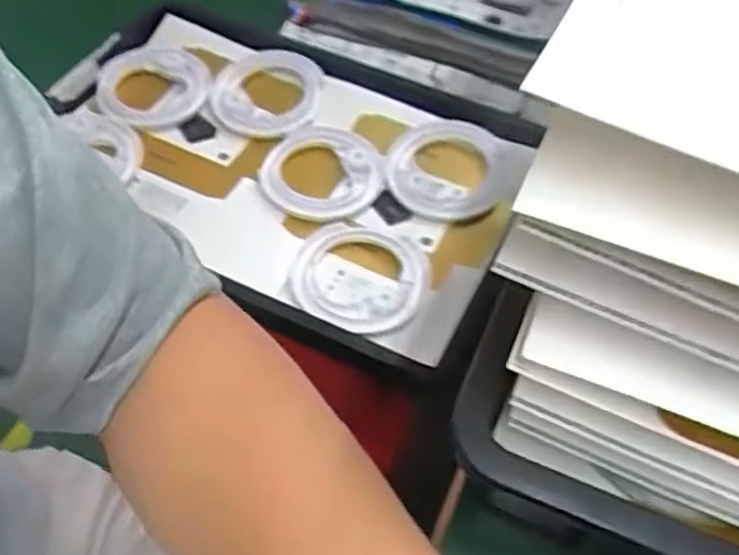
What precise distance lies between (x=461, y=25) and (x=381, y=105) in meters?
0.497

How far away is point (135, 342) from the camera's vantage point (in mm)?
298

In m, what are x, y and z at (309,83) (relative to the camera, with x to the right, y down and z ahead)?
(-0.070, -0.229, 0.853)

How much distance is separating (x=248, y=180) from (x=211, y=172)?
0.050 meters

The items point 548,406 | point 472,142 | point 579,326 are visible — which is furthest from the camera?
point 472,142

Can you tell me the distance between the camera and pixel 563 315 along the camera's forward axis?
0.259m

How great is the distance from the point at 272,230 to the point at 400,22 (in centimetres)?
73.9

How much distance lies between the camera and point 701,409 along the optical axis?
25.2 centimetres

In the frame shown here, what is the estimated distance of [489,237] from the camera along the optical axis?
760 mm

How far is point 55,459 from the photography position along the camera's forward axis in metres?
0.511

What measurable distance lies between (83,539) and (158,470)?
212 millimetres

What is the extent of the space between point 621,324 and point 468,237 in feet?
1.707

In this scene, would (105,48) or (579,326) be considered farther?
(105,48)

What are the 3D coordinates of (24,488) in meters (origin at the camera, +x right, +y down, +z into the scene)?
(-0.226, 0.138, 0.471)

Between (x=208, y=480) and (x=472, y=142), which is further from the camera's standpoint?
(x=472, y=142)

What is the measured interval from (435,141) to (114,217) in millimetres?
567

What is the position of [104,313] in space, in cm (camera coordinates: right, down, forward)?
(-10.5, 1.4, 28.5)

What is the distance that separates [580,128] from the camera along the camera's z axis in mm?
210

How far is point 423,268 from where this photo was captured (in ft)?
2.368

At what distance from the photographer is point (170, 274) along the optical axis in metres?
0.315

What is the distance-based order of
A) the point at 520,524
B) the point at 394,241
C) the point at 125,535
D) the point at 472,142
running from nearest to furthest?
the point at 520,524 → the point at 125,535 → the point at 394,241 → the point at 472,142

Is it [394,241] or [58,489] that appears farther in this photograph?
[394,241]

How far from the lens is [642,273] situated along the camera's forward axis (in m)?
0.227
